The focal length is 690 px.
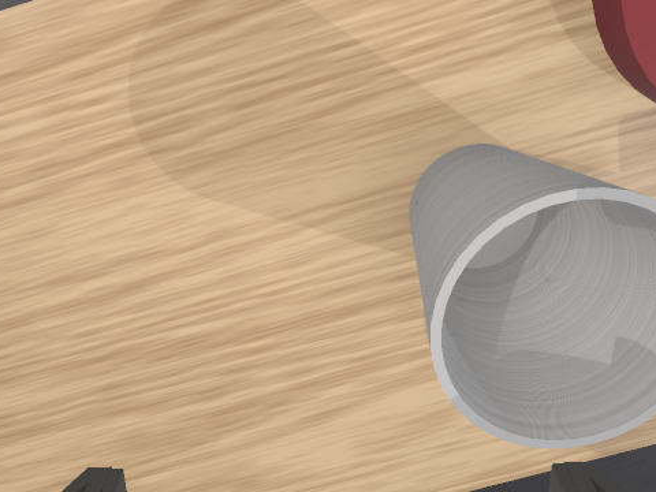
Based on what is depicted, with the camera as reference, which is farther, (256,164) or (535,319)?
(256,164)

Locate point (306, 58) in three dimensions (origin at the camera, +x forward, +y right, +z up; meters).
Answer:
(0.260, -0.008, 0.071)

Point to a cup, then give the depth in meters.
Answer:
(556,297), 0.255 meters

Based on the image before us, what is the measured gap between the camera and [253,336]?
301mm

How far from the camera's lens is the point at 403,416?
0.320m

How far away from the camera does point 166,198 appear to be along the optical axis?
10.89 inches

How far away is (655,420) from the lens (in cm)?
32.8

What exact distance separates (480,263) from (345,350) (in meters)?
0.070

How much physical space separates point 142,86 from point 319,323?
122 mm

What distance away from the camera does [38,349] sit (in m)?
0.297

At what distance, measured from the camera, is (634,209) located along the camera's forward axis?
19.6 centimetres

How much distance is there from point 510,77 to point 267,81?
9.3 centimetres

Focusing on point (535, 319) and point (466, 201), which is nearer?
point (466, 201)

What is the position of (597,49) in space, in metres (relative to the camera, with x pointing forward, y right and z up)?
(0.266, 0.103, 0.075)

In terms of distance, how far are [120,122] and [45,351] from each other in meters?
0.108

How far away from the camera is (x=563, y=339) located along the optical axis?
23.8 cm

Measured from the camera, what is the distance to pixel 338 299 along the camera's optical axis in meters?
0.297
